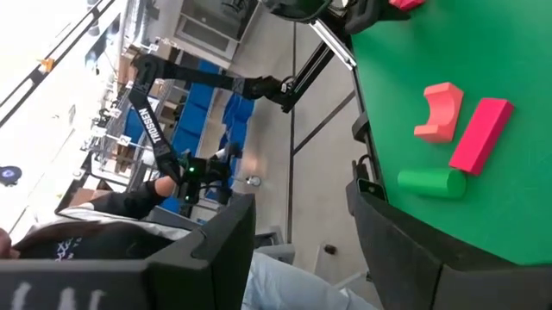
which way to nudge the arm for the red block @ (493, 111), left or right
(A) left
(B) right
(B) right
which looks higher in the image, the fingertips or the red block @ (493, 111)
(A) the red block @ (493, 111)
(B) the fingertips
(A) the red block @ (493, 111)
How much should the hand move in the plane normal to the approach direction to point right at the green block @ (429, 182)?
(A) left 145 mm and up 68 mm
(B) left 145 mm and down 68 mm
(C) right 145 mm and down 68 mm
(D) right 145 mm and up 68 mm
(C) right 145 mm and down 68 mm
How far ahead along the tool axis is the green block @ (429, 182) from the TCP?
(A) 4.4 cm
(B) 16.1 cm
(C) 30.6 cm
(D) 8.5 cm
(B) 16.1 cm
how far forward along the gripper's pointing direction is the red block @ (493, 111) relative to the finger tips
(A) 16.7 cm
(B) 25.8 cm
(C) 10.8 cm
(A) 16.7 cm
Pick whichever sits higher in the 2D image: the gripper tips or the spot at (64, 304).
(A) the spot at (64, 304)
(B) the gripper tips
(B) the gripper tips
